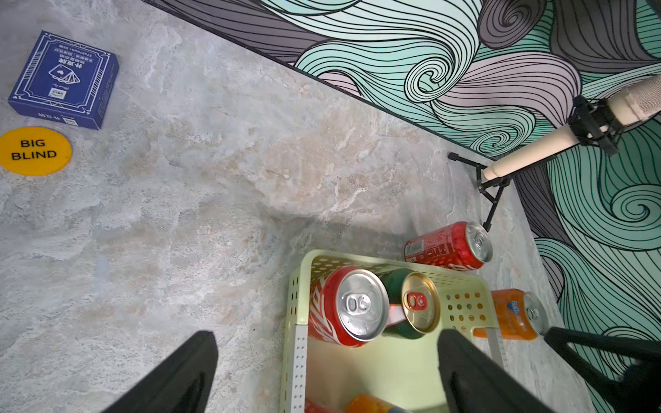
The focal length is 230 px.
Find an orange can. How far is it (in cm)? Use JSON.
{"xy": [520, 308], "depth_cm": 31.3}
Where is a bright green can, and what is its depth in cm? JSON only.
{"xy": [414, 317], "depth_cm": 21.9}
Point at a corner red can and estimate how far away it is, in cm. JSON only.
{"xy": [458, 247], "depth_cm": 30.9}
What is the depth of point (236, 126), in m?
0.332
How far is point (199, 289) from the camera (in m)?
0.247
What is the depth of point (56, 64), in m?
0.236
